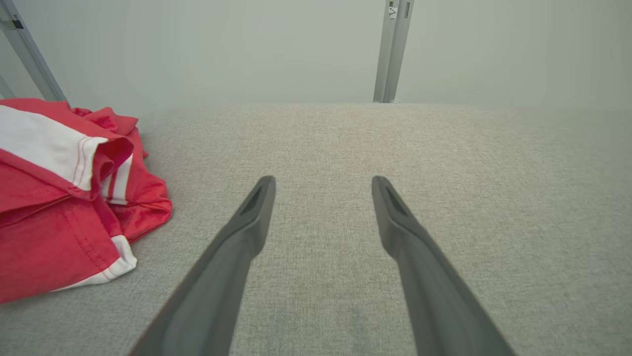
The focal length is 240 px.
which is deeper the garment near (64, 198) or point (217, 124)
Answer in a sentence. -> Between point (217, 124) and the garment near (64, 198), the one that lies farther from the camera is point (217, 124).
which is deeper point (203, 199) or point (349, 325)
Answer in a sentence. -> Between point (349, 325) and point (203, 199), the one that lies farther from the camera is point (203, 199).
which is deeper point (211, 108) or point (571, 304)
Answer in a sentence. -> Between point (571, 304) and point (211, 108), the one that lies farther from the camera is point (211, 108).
which is deeper point (494, 224) or point (312, 279)
Answer in a sentence. -> Between point (312, 279) and point (494, 224), the one that lies farther from the camera is point (494, 224).
Roughly how far is point (203, 199) from point (494, 224) in the actual scene? Answer in a sentence. -> distance from point (203, 199) to point (494, 224) is roughly 26.7 centimetres
